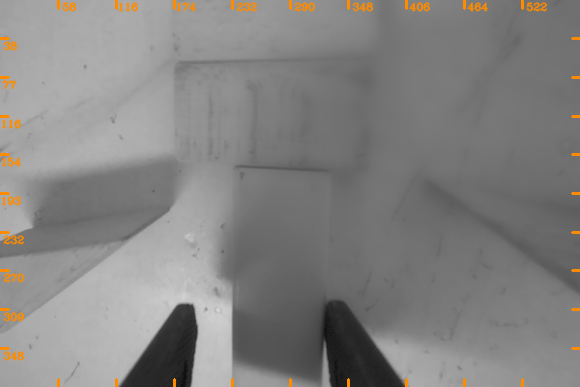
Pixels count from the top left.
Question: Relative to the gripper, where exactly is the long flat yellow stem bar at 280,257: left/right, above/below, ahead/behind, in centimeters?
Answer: right 0.7cm, then up 2.0cm, then forward 0.5cm

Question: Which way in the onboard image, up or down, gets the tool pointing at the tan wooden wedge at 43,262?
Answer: up

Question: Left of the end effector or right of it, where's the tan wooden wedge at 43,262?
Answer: left

